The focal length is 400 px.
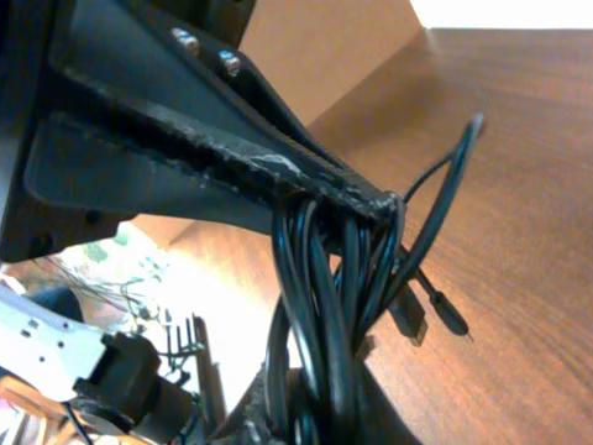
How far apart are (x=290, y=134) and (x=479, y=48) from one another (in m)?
0.753

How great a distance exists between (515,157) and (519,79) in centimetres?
18.0

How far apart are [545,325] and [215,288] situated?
51.5 cm

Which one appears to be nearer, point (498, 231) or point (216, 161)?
point (216, 161)

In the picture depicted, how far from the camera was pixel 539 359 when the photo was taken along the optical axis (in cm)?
31.4

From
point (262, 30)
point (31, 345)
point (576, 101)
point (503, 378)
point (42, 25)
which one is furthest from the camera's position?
point (262, 30)

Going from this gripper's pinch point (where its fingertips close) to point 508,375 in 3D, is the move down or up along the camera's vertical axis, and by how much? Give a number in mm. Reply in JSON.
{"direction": "down", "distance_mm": 92}

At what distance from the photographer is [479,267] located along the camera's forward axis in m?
0.408

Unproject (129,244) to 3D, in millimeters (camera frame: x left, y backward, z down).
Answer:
(1073, -2652, 140)

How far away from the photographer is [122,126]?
92 millimetres

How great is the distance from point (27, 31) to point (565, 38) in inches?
28.42

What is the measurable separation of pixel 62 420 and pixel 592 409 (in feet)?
6.726

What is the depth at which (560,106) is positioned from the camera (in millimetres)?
492

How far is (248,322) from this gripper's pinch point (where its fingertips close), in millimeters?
507

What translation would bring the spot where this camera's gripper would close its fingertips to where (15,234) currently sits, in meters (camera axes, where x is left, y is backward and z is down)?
(0.074, -0.006, -0.032)

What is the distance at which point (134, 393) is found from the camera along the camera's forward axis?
406 millimetres

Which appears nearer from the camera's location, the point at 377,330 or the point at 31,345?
the point at 31,345

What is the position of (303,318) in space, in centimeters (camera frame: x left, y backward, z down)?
(-0.1, -7.8, 1.9)

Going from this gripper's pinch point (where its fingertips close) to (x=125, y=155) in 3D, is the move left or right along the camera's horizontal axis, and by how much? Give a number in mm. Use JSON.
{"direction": "left", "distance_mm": 43}

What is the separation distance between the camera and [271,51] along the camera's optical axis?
0.876m

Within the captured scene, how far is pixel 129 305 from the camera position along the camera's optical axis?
2.713 m

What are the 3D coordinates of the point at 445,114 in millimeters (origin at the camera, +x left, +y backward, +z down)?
(-245, -642, -177)

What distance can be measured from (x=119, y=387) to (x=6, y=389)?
61.09 inches

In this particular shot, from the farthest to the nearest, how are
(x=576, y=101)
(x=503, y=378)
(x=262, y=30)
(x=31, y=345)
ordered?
(x=262, y=30) → (x=576, y=101) → (x=31, y=345) → (x=503, y=378)

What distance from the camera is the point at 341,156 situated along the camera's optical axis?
2.469 ft

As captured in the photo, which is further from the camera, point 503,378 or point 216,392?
point 216,392

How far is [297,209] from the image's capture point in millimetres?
92
